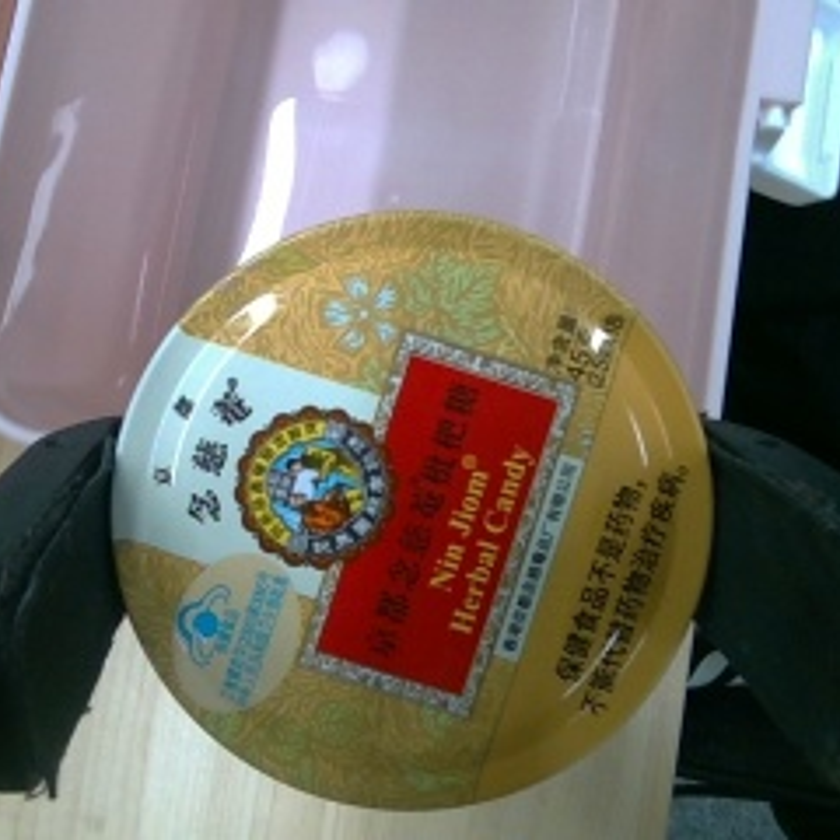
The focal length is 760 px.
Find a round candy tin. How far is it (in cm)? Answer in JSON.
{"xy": [414, 484], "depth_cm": 8.4}
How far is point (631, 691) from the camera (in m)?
0.086
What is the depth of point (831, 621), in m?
0.070
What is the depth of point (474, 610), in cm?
8.5
